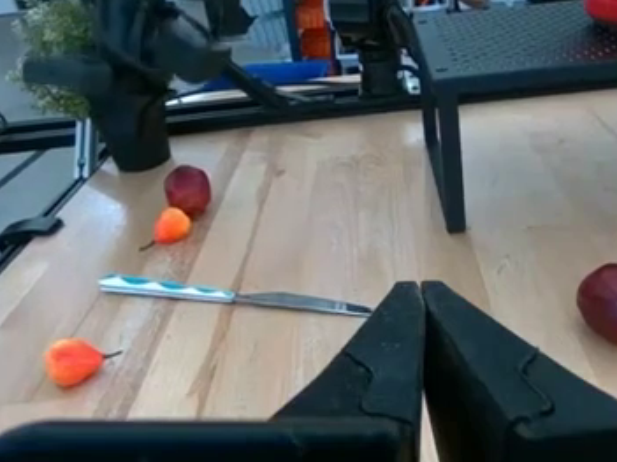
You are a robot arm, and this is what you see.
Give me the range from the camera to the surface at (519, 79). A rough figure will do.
around 395 mm
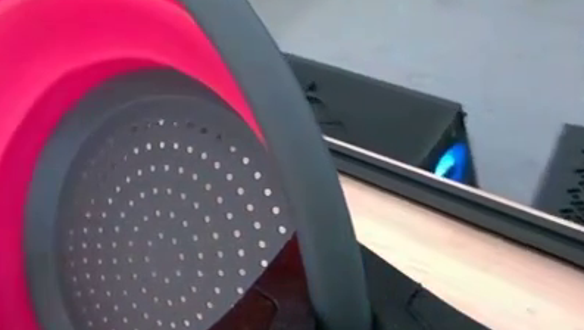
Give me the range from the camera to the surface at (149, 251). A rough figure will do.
around 161 mm
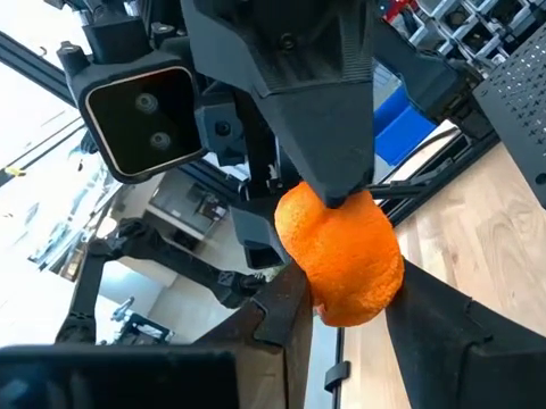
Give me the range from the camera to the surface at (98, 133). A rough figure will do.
around 155 mm
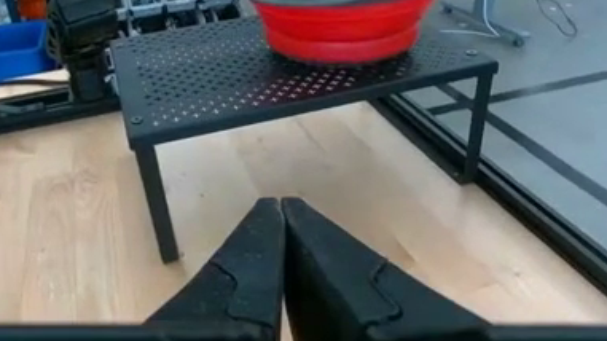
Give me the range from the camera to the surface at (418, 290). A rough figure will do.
around 69 mm
